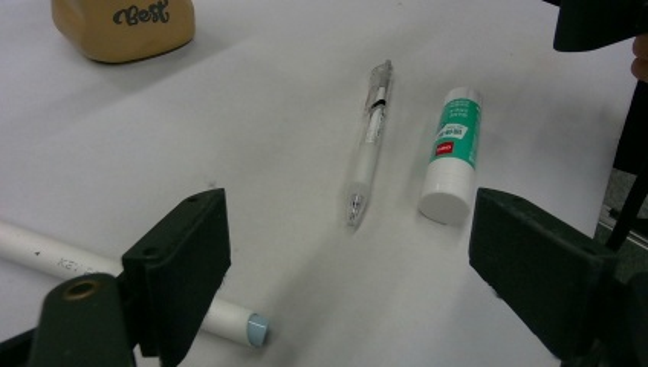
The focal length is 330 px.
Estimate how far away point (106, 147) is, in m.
0.18
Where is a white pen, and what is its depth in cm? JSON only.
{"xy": [381, 72], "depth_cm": 24.2}
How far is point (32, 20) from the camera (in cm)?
23.5
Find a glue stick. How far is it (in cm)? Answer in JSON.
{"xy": [448, 187], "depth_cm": 16.5}
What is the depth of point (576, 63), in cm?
31.3
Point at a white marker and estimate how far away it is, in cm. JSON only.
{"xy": [28, 248], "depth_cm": 13.3}
